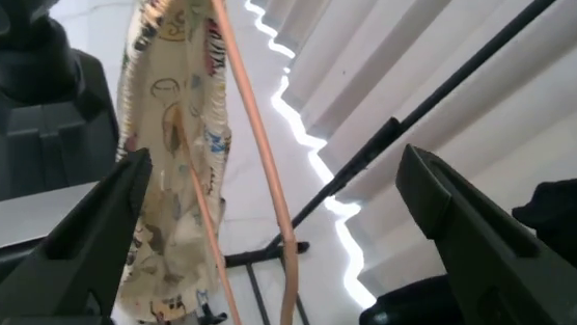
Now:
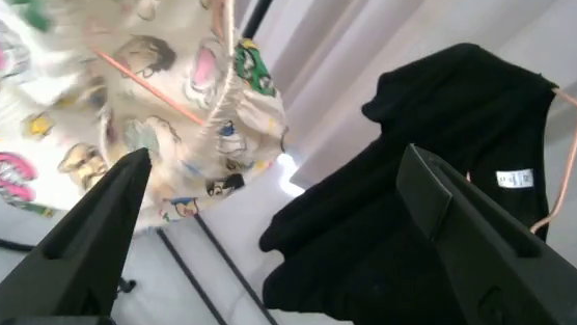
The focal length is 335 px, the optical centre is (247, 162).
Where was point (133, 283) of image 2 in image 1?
[217, 321]
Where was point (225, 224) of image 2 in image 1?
[315, 295]
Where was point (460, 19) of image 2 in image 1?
out of view
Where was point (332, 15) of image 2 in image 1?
[479, 119]
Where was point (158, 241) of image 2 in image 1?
[249, 288]
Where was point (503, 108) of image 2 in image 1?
out of view
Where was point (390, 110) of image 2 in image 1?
[553, 218]
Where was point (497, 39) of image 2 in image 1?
out of view
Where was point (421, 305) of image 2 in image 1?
out of view
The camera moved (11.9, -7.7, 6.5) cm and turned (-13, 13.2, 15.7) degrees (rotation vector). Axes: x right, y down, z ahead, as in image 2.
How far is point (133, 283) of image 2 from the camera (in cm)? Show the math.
Same point in image 1: (217, 321)
Lens distortion: small
With the camera's turn undone = (217, 321) rotated by (13, -13.2, -15.7) degrees = (176, 252)
Disparity in x = 176 − 133 = 43 px
Pixels from centre = 176 − 247 = -71 px
Depth = (focal length × move right − pixels from centre × move ahead) ÷ disparity = (335 × 11.9 − (-71) × 6.5) ÷ 43 = (3986.5 − (-461.5)) ÷ 43 = 4448 ÷ 43 = 103.4 cm
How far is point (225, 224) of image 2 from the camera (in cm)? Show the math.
Same point in image 1: (315, 295)
Lens distortion: small
With the camera's turn undone = (315, 295) rotated by (13, -13.2, -15.7) degrees = (257, 200)
Disparity in x = 257 − 225 = 32 px
Pixels from centre = 257 − 247 = 10 px
Depth = (focal length × move right − pixels from centre × move ahead) ÷ disparity = (335 × 11.9 − 10 × 6.5) ÷ 32 = (3986.5 − 65) ÷ 32 = 3921.5 ÷ 32 = 122.5 cm
